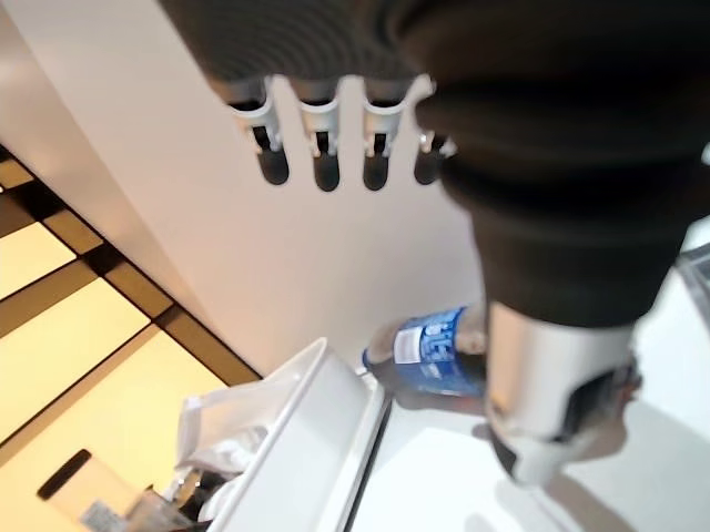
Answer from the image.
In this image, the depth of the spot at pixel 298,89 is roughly 12.0 centimeters.
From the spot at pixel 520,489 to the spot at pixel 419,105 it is 20.6 centimeters.
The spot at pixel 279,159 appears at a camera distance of 15.7 centimeters.
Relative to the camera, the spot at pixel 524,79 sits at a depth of 4.5 centimeters.
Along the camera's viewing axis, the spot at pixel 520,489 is 19.0 centimeters out.
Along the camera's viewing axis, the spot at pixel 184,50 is 34.3 centimeters out.
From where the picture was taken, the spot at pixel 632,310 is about 5.6 centimeters away.
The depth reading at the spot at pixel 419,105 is 6.0 centimeters.
